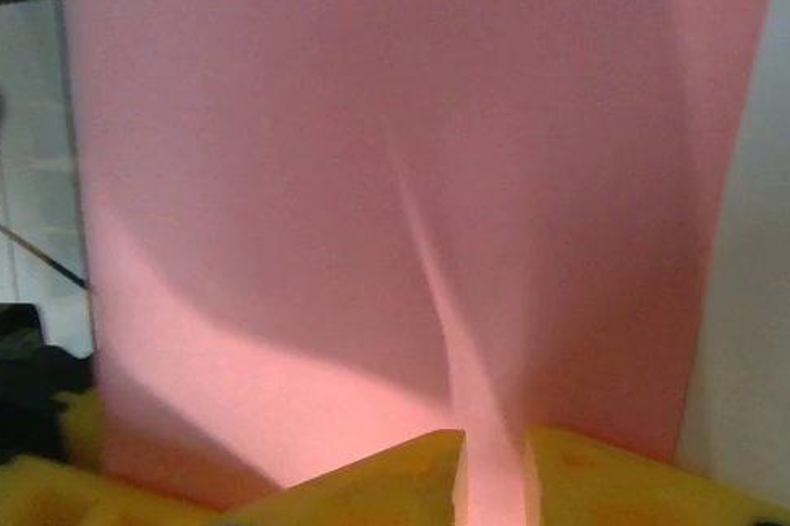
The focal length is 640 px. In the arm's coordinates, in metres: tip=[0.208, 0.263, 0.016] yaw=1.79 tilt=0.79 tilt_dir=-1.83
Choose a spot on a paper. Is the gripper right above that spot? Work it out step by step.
Paper: at (415, 73)
Where the gripper would land: (514, 449)
Error right in the picture ≈ -0.014 m
Error up in the picture ≈ 0.057 m
Picture right, in the arm's axes = (cos(yaw), sin(yaw)) = (cos(1.79), sin(1.79)) = (-0.217, 0.976)
Picture up, in the arm's axes = (-sin(yaw), cos(yaw)) = (-0.976, -0.217)
Move = error right × picture right + error up × picture up = -0.014 × (-0.217, 0.976) + 0.057 × (-0.976, -0.217) = (-0.053, -0.026) m
Target = tip + move = (0.208, 0.263) + (-0.053, -0.026) = (0.155, 0.237) m
Distance to move = √((-0.053)² + (-0.026)²) = 0.059 m
Lined up (within 0.02 m)? 0.059 ≥ 0.02, so no
